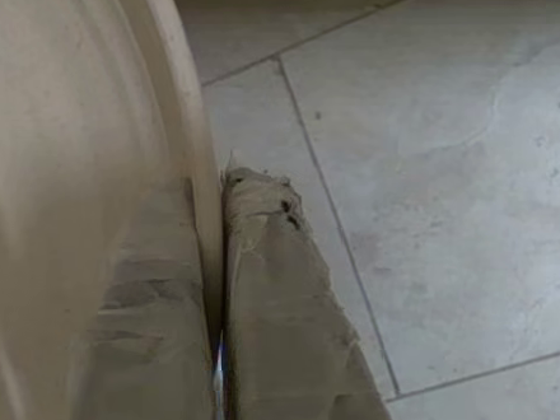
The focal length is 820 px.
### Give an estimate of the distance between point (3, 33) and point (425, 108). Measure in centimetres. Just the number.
61.0

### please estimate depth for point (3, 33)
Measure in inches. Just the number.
6.2

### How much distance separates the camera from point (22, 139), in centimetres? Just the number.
16.0

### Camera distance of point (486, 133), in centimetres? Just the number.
72.8

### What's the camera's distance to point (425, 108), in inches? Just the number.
29.1

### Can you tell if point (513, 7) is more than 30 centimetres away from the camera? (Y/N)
Y.

